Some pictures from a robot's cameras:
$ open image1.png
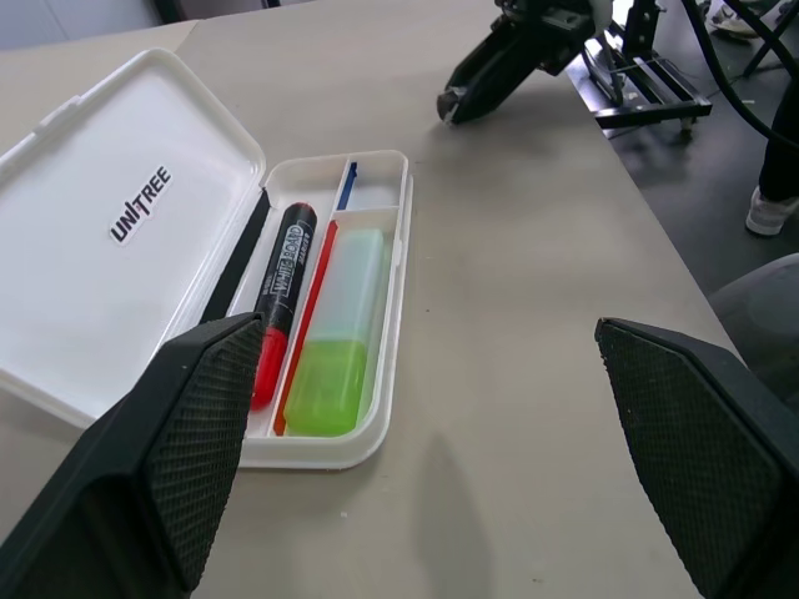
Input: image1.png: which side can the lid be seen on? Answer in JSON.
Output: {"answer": "left"}
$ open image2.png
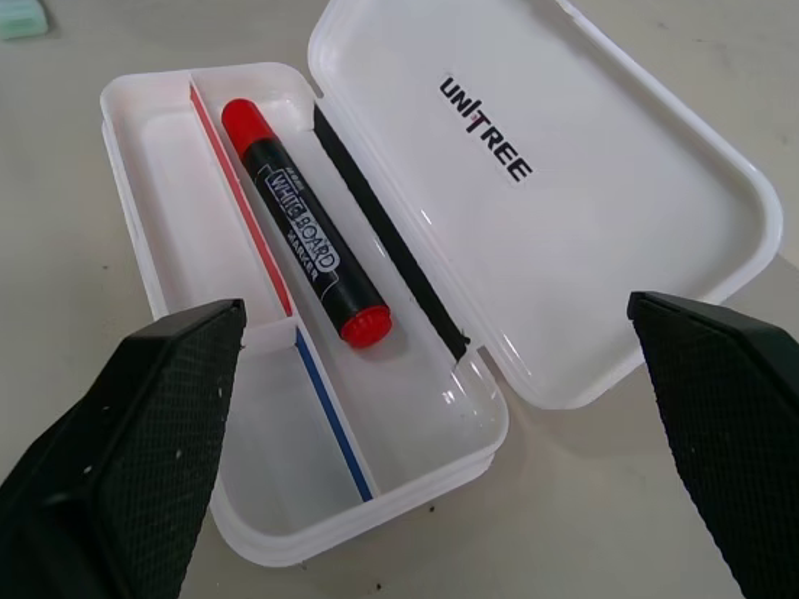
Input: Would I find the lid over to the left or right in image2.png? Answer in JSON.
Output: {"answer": "right"}
